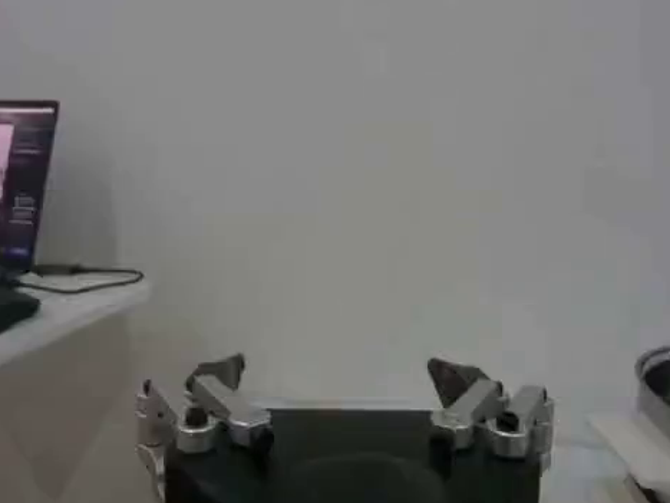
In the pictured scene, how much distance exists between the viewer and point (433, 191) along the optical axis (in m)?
0.676

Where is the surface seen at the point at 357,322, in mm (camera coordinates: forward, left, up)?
(736, -35, -110)

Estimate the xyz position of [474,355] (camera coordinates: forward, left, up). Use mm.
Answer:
(705, -204, -153)

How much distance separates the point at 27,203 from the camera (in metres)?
0.665

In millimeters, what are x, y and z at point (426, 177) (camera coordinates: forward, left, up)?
(674, -129, 104)

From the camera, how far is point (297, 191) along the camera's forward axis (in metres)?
0.720

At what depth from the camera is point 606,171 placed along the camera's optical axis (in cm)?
62.3

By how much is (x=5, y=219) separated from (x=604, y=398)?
897mm

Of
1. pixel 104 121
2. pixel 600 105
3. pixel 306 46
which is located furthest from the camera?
pixel 104 121

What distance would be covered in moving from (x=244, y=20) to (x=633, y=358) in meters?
0.728

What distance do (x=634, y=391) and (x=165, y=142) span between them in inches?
30.85

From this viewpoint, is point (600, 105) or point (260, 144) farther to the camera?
point (260, 144)

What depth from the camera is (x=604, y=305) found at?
653 mm

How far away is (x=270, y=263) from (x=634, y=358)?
534 millimetres

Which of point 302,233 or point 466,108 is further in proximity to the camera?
point 302,233

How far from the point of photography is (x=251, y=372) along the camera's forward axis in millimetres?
794

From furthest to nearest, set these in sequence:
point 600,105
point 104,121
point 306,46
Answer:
point 104,121 → point 306,46 → point 600,105

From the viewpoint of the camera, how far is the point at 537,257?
0.661 metres

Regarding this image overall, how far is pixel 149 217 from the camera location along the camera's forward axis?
30.93 inches

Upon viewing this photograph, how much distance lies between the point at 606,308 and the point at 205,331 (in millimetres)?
609

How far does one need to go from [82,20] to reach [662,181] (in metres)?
0.886

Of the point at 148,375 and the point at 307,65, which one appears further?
the point at 148,375

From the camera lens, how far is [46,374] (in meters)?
0.900
